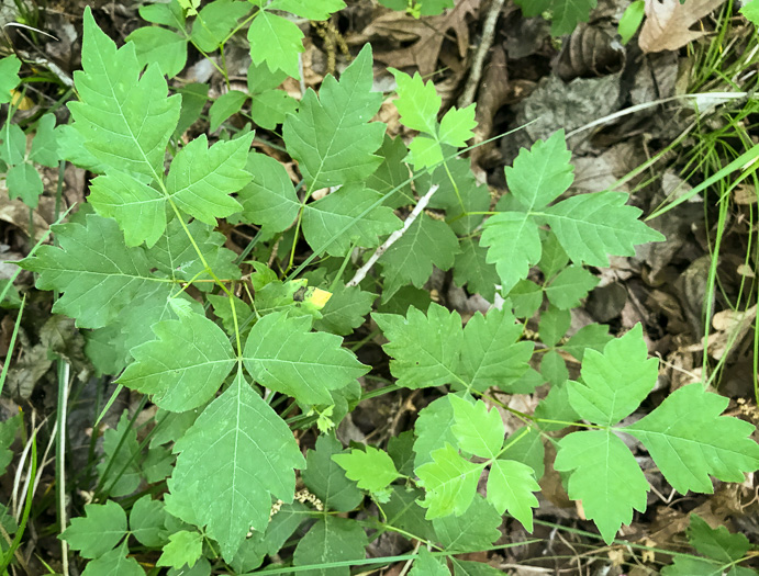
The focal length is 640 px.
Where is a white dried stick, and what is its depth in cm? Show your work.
Location: (393, 237)
Endpoints: (350, 285), (438, 187)
Apparent size = √((438 - 350)² + (285 - 187)²) = 132 px
True size ≈ 7.0 cm
Distance = focal length × true size / apparent size = 640 × 7.0 / 132 = 33.9 cm
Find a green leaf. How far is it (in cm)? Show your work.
Location: (234, 465)
Endpoints: (212, 535), (256, 393)
Apparent size = √((256 - 212)² + (535 - 393)²) = 149 px
True size ≈ 6.0 cm
Distance = focal length × true size / apparent size = 640 × 6.0 / 149 = 25.8 cm
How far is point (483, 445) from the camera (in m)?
0.281
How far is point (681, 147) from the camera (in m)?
0.431
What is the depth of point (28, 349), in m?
0.392
